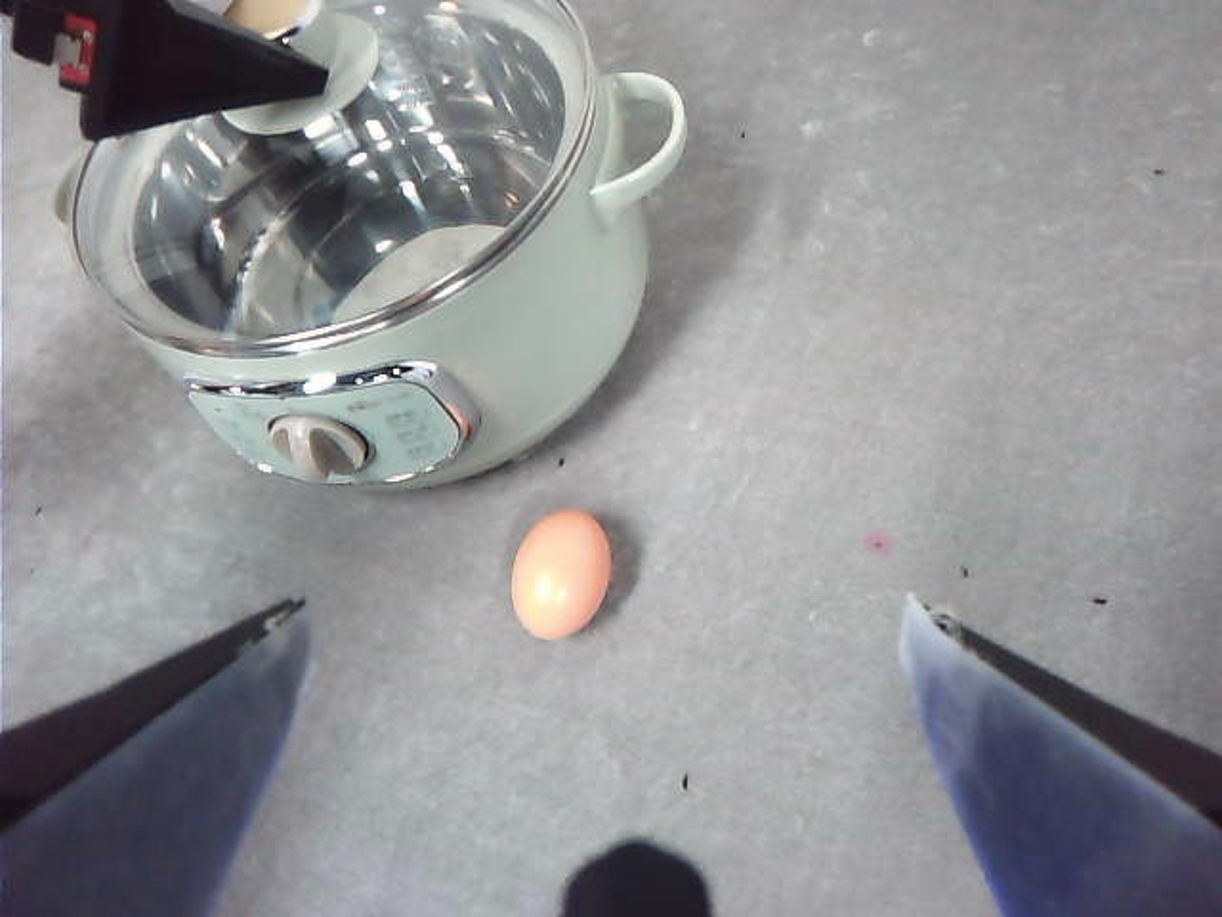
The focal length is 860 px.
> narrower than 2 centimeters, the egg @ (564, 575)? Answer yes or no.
no
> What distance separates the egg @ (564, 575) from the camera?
Its depth is about 0.367 meters.
